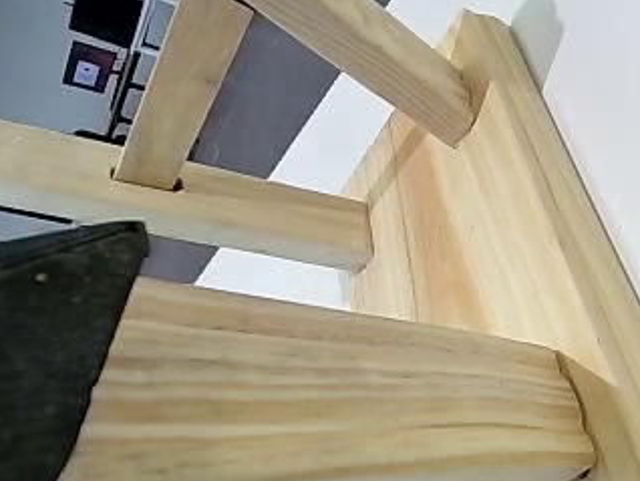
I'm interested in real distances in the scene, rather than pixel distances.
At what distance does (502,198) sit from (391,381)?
0.310 feet

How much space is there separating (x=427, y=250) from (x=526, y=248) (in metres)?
0.063

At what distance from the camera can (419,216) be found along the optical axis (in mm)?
262

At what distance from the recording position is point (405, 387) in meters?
0.142

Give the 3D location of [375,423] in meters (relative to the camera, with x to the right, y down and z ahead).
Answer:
(0.012, 0.039, 0.132)

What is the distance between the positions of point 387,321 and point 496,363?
0.031 meters

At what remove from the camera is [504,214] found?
0.205 m

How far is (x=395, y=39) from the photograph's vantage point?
0.228m

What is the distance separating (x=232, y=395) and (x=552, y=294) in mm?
98

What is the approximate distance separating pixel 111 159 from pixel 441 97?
0.133 m

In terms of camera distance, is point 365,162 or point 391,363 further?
point 365,162

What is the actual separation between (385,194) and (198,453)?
0.660 feet

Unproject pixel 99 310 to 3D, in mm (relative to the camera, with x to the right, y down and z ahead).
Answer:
(-29, 9, 93)

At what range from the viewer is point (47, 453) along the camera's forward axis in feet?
0.275

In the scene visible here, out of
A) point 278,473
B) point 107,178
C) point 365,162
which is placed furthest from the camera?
point 365,162

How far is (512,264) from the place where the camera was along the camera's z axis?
19.5cm

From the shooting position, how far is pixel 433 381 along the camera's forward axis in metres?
0.145

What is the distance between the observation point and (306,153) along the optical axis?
20.54 inches

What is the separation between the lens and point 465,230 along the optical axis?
0.226m

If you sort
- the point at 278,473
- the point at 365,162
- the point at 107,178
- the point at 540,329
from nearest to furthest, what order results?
the point at 278,473 → the point at 540,329 → the point at 107,178 → the point at 365,162

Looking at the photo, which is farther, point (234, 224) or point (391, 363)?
point (234, 224)

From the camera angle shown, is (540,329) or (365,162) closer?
(540,329)

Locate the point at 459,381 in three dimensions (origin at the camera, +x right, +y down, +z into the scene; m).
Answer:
(0.034, 0.034, 0.148)
